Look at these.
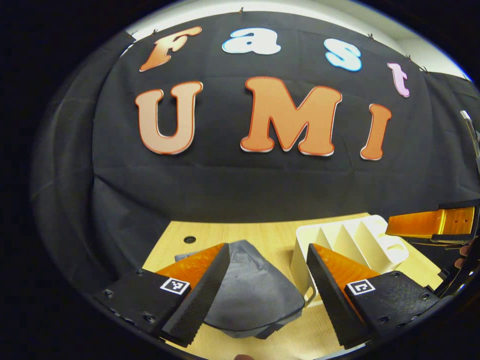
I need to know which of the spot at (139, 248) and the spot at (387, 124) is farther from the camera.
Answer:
the spot at (139, 248)
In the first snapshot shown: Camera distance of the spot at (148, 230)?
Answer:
about 77.6 cm
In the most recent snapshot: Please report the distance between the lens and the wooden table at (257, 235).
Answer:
about 70.0 cm
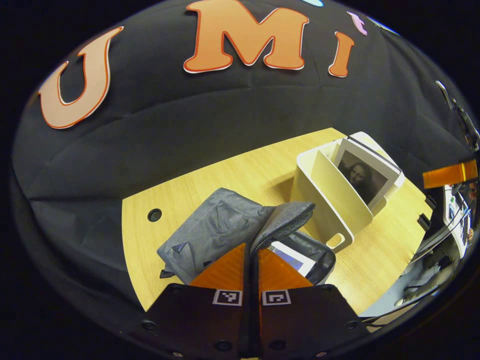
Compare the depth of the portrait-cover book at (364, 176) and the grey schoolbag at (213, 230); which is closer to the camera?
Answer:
the portrait-cover book
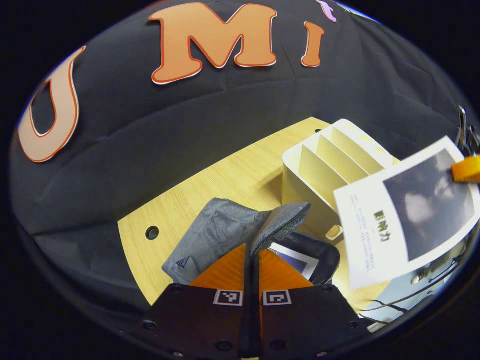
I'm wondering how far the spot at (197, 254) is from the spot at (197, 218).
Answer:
about 12.1 cm
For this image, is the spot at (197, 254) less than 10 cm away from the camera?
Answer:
no
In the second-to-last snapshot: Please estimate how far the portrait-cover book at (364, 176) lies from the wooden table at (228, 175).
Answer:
about 45.5 cm
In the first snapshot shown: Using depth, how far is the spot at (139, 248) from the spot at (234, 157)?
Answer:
about 79.4 cm
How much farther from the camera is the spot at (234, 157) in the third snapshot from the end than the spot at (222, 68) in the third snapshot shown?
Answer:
28.0 cm
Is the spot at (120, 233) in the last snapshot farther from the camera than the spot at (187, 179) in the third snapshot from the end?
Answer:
no
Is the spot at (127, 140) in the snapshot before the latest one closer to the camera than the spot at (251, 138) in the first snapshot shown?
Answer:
yes
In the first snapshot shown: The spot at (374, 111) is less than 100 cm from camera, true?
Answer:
yes
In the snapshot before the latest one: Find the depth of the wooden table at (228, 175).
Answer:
about 59.9 cm
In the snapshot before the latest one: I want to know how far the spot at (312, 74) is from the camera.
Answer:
about 45.2 cm
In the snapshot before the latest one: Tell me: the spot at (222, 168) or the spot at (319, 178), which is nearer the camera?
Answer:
the spot at (319, 178)
